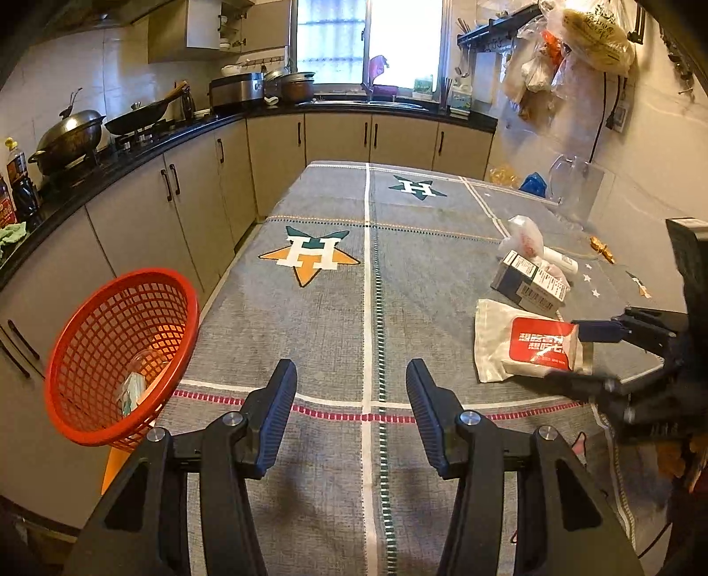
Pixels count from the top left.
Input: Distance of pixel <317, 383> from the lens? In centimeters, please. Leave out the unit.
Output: 17.5
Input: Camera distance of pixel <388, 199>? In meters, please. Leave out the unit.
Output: 0.403
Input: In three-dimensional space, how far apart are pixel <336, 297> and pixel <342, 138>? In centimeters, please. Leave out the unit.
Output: 138.5
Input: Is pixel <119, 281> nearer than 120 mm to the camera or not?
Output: No.
